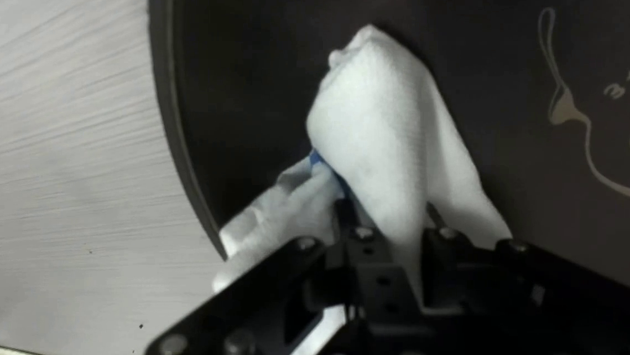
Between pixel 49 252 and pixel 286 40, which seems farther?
pixel 49 252

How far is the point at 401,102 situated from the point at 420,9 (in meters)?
0.030

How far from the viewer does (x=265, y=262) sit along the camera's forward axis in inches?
4.37

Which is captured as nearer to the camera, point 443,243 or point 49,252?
point 443,243

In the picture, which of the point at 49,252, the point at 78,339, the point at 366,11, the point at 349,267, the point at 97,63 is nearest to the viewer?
the point at 349,267

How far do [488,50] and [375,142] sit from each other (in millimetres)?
46

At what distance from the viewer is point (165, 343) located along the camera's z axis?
8.2cm

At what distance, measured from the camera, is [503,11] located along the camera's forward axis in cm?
12.0

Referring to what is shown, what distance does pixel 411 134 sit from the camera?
143 millimetres

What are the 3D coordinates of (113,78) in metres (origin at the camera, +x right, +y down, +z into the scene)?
(-0.094, -0.046, 0.186)

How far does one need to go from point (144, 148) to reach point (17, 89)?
0.072 m

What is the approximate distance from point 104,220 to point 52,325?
27.9 centimetres

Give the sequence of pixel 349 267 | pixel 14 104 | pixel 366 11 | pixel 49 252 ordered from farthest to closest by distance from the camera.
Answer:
pixel 49 252, pixel 14 104, pixel 366 11, pixel 349 267

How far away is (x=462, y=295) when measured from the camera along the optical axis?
10.4 centimetres

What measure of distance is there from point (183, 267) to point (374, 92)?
20.5 centimetres

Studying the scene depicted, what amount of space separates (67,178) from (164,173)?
7.7 cm

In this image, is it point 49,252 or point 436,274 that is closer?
point 436,274

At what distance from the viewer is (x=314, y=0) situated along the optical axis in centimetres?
14.1

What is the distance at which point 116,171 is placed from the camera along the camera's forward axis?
0.232 metres

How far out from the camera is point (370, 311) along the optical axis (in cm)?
8.9

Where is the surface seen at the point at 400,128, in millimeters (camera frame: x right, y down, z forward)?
(30, -17, 142)

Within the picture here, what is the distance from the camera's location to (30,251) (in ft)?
1.116

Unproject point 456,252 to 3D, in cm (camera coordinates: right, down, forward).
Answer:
(4.2, 2.2, 12.2)
